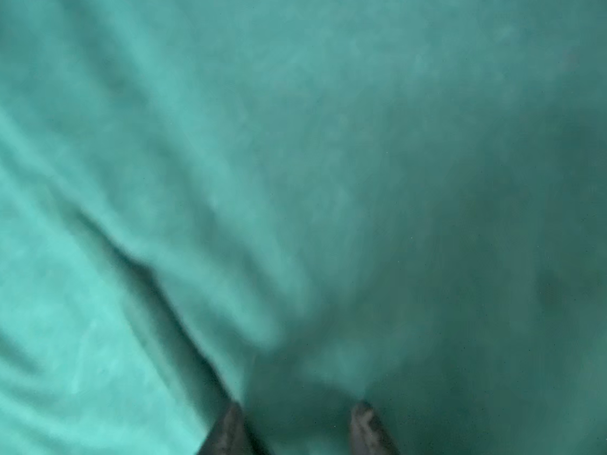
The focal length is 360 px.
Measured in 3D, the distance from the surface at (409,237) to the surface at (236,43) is 6 cm.
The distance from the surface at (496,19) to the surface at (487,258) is 5 cm.
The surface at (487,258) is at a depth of 9 cm.
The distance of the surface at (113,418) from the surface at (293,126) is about 11 cm.
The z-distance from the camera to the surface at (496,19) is 8 cm.
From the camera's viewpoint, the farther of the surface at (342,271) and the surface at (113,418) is the surface at (113,418).
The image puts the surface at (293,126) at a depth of 9 cm.
